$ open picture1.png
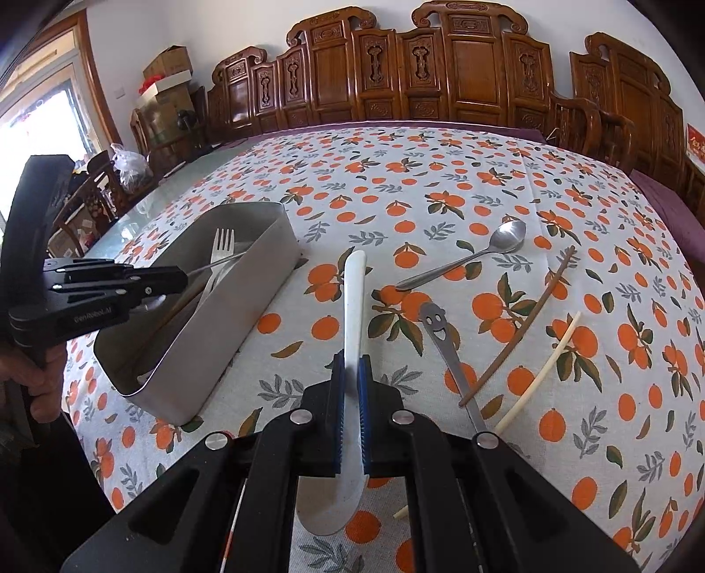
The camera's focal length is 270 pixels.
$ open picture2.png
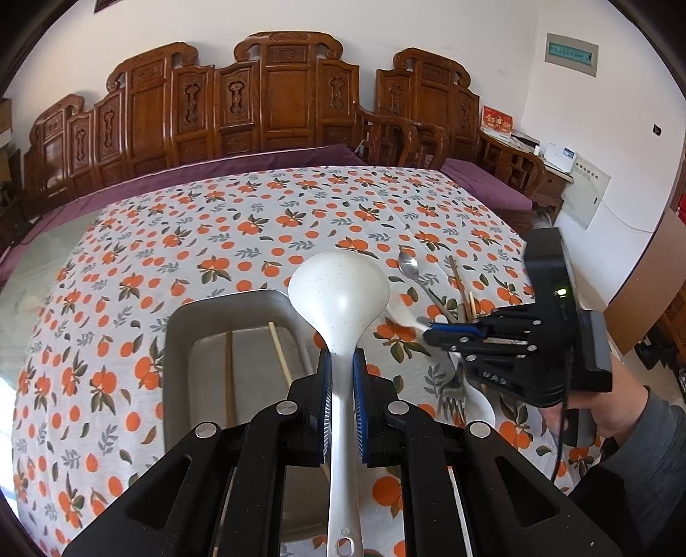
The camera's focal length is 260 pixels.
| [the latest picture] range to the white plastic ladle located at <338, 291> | 13 cm. |
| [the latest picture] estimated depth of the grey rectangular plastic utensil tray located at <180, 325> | 22 cm. |
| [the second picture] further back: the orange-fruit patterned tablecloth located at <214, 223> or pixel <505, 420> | The orange-fruit patterned tablecloth located at <214, 223>. |
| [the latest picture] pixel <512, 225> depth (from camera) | 104 cm. |
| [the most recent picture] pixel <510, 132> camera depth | 128 cm. |
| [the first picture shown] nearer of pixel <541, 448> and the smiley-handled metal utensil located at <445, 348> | Pixel <541, 448>. |
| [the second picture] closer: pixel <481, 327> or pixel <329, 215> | Pixel <481, 327>. |
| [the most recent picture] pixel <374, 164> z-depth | 99 cm. |
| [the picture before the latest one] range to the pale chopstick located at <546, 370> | 14 cm. |
